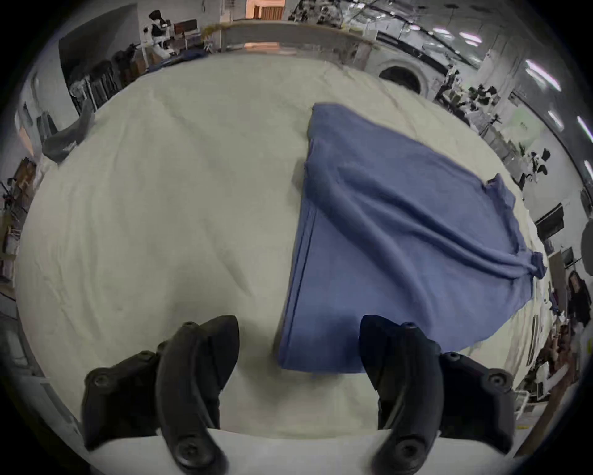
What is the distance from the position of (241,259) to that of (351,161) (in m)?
0.137

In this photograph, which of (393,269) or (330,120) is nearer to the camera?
(393,269)

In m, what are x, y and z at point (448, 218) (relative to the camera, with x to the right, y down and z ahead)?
(0.196, -0.025, 0.170)

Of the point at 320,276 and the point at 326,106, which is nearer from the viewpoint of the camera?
the point at 320,276

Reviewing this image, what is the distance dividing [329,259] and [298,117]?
17.4 cm

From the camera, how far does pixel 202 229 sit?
11.6cm

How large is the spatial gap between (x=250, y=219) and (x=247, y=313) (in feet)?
0.213

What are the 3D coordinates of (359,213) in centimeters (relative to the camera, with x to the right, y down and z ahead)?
(5.1, -1.9, 13.5)

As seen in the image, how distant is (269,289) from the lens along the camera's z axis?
10.9cm

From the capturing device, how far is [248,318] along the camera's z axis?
0.101 m

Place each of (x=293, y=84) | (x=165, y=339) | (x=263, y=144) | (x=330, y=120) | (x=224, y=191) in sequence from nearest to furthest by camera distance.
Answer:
(x=165, y=339), (x=224, y=191), (x=263, y=144), (x=330, y=120), (x=293, y=84)

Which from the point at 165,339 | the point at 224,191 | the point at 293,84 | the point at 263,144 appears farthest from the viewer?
the point at 293,84

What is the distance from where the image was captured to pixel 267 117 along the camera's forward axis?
17.7cm

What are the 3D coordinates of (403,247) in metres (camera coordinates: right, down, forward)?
(0.113, 0.010, 0.165)

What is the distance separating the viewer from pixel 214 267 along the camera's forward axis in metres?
0.108

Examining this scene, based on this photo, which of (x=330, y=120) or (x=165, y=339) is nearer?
(x=165, y=339)

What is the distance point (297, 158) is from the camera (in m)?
0.155

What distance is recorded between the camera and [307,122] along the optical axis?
183 millimetres

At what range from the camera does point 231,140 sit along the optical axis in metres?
0.153

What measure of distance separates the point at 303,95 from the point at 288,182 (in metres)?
0.197

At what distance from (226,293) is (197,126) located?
0.188 meters

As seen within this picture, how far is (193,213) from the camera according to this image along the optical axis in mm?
119

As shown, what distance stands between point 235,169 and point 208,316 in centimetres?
11.7
